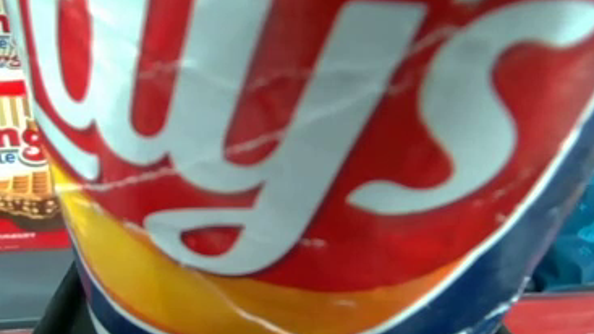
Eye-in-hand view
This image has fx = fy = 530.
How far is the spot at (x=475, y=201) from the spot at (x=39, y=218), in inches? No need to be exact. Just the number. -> 13
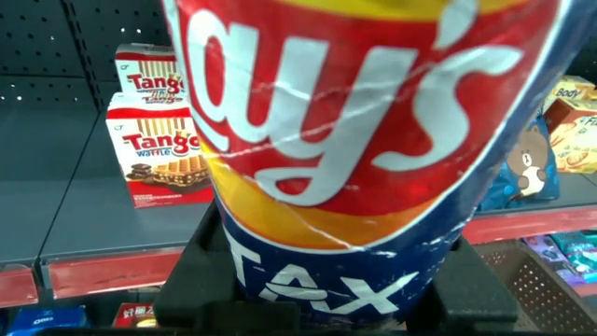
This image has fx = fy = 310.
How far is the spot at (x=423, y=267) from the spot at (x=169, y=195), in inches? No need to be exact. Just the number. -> 14
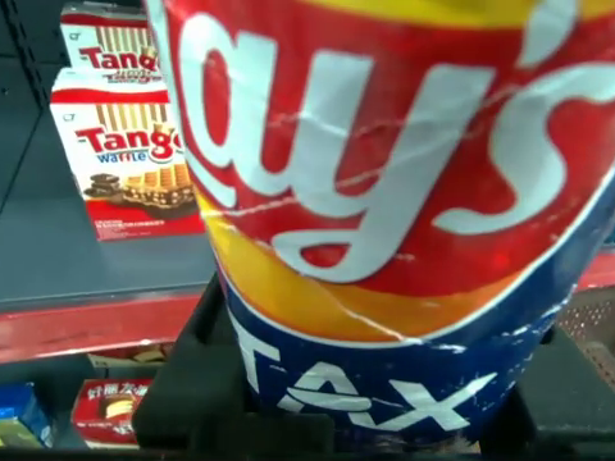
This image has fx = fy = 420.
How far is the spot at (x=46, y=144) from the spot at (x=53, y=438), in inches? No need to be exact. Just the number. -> 16
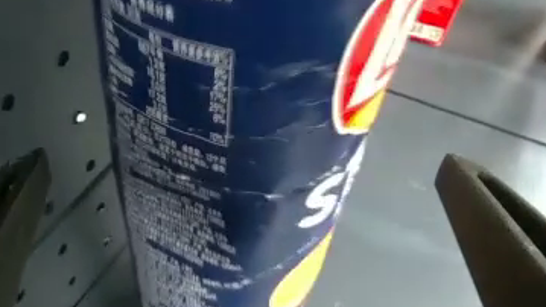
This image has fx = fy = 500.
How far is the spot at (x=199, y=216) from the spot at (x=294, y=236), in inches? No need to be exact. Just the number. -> 1
